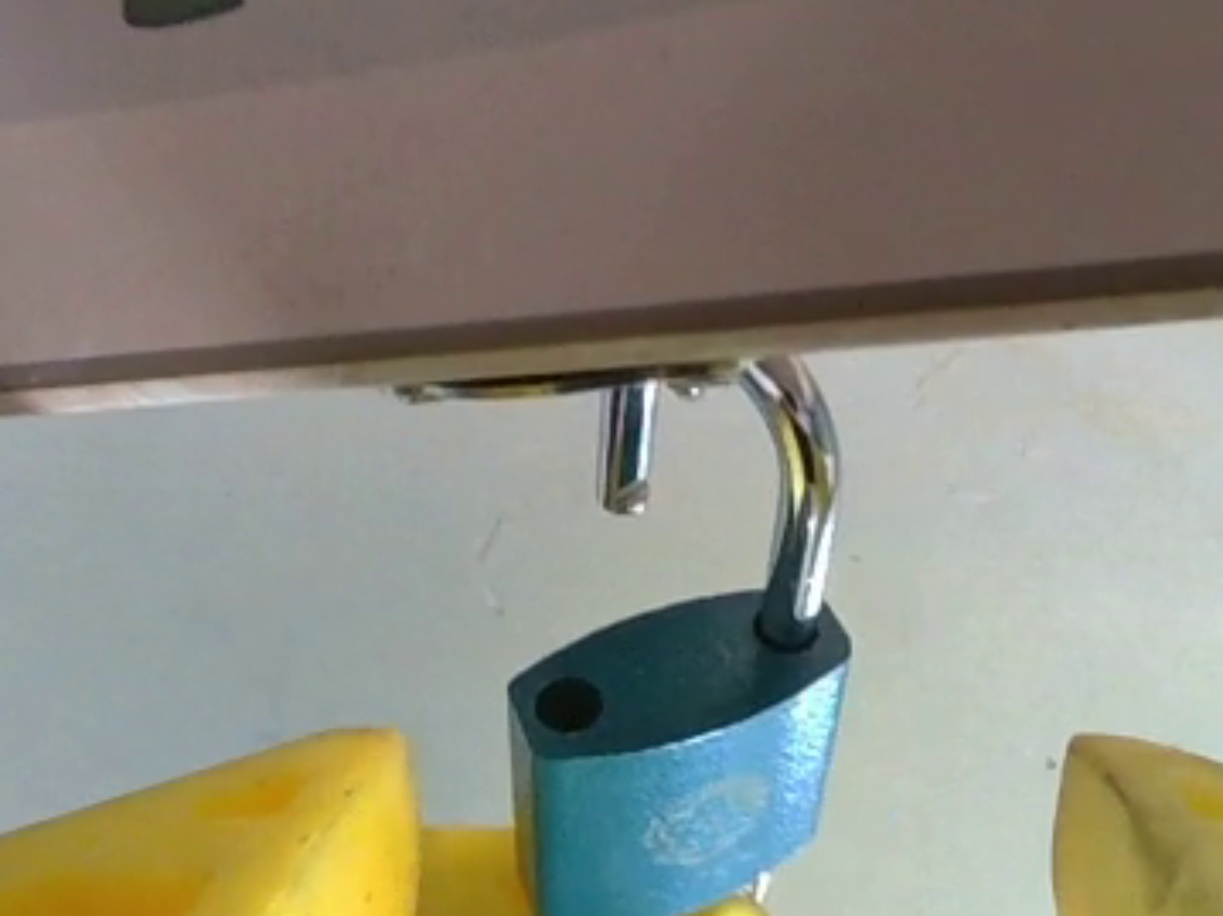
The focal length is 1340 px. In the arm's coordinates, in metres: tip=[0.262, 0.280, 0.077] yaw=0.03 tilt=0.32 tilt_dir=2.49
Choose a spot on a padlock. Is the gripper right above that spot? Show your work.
Padlock: at (676, 730)
Where the gripper would land: (762, 742)
Offset right in the picture ≈ -0.006 m
Offset up in the picture ≈ 0.002 m
Picture right, in the arm's axes = (cos(yaw), sin(yaw)) = (cos(0.03), sin(0.03)) = (1.000, 0.030)
Picture up, in the arm's axes = (-sin(yaw), cos(yaw)) = (-0.030, 1.000)
Move = offset right * picture right + offset up * picture up = -0.006 * (1.000, 0.030) + 0.002 * (-0.030, 1.000) = (-0.006, 0.002) m
New position = tip + move = (0.262, 0.280) + (-0.006, 0.002) = (0.256, 0.282) m
Length of the move = sqrt((-0.006)^2 + 0.002^2) = 0.006 m
Lined up (within 0.02 m)? 0.006 < 0.02, so yes
